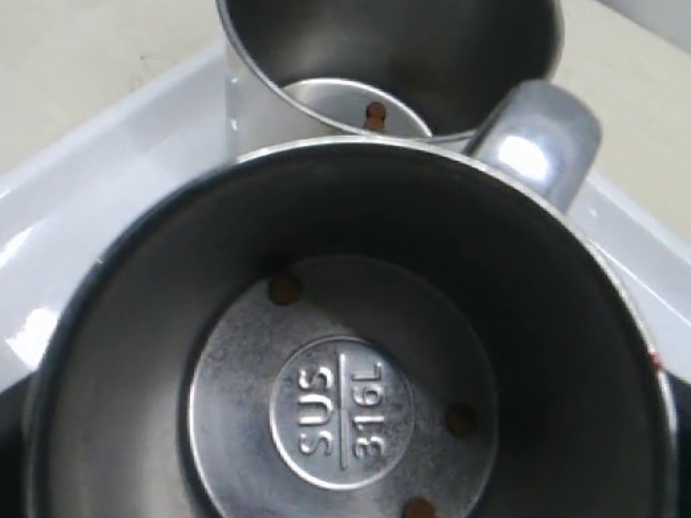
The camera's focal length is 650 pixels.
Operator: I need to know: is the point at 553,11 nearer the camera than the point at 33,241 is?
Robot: Yep
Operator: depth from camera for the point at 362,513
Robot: 10.9 centimeters
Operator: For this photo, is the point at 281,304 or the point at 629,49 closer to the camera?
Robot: The point at 281,304
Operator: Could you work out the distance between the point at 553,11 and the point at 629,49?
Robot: 15.4 centimeters
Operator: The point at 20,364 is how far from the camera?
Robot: 18.6 centimeters
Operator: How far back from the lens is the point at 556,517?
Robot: 6.2 centimeters
